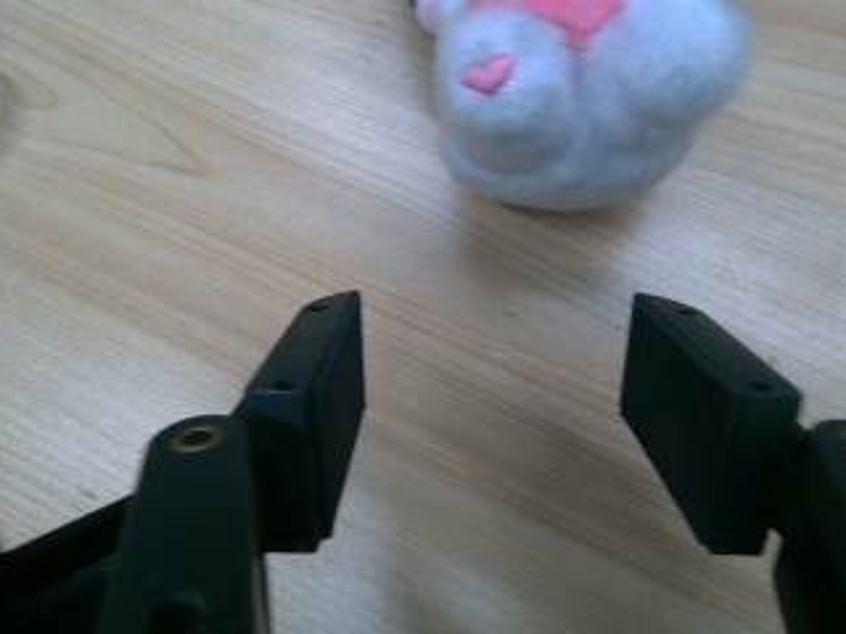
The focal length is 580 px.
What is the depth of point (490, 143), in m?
0.10
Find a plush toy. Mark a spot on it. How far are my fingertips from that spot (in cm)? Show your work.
Where the fingertips would meet: at (493, 350), depth ≈ 11.2 cm
Plush toy: at (582, 112), depth ≈ 9.5 cm
Forward = object depth - fingertip depth = 9.5 - 11.2 = -1.7 cm
Right of the fingertips ≈ 1.3 cm
Down from the fingertips ≈ -4.0 cm
Total distance = √(forward² + right² + down²) = √((-1.7)² + 1.3² + (-4.0)²) = 4.5 cm
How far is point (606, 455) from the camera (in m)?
0.12
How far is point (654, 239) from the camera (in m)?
0.13
